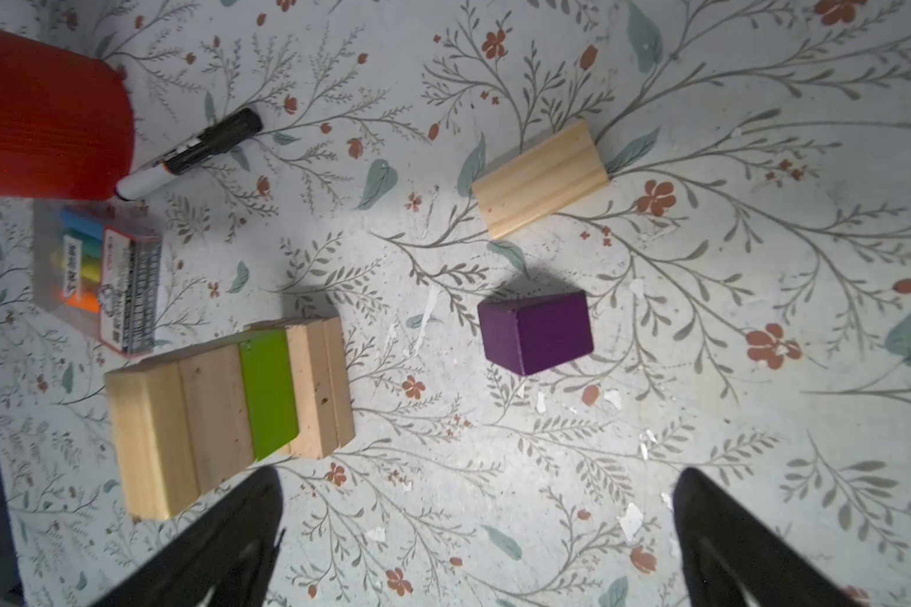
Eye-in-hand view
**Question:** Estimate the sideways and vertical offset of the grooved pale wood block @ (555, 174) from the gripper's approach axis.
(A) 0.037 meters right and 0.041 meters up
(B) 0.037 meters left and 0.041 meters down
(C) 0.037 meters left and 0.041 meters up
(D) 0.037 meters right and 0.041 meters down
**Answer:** (A)

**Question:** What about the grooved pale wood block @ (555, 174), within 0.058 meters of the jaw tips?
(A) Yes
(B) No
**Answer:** (B)

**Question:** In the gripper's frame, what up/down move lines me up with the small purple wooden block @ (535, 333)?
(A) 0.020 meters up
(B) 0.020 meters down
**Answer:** (B)

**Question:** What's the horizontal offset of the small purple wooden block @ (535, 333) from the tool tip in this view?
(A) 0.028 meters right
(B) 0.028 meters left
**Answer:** (A)

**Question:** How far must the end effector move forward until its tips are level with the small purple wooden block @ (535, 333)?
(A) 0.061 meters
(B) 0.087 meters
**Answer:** (B)

